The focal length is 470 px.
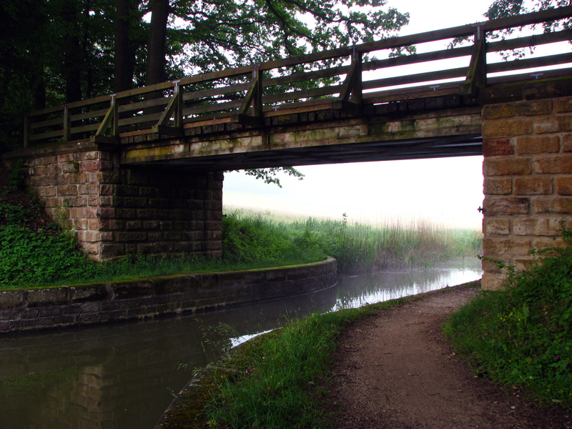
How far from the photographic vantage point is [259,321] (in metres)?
9.12

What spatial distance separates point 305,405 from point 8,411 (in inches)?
132

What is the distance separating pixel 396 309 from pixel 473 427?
168 inches

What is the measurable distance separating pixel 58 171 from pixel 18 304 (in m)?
4.31

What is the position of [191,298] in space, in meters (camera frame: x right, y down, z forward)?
(-1.95, 1.73, 9.75)

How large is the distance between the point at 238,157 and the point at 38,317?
4626 millimetres

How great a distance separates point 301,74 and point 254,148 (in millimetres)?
1587

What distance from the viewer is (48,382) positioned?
5.85m

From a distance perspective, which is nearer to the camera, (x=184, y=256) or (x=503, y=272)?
(x=503, y=272)

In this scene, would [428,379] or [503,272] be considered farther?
[503,272]

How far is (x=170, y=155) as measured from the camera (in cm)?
974

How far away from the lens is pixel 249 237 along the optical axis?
1528cm

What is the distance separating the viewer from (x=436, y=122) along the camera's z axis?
22.2 feet

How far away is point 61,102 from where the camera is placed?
1650 cm

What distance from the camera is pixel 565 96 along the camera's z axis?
5.47 meters

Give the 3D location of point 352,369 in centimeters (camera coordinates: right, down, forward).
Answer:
(65, 152, 463)

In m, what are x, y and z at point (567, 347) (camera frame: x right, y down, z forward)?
(2.24, 1.06, 3.76)

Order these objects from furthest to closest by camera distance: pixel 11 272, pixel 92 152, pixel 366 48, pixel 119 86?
pixel 119 86 > pixel 92 152 > pixel 11 272 > pixel 366 48

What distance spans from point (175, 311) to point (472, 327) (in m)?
6.13

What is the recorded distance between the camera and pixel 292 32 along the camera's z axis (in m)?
15.3

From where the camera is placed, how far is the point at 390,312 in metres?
7.37

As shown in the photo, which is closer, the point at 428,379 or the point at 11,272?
the point at 428,379

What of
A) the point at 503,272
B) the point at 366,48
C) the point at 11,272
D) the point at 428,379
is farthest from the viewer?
the point at 11,272
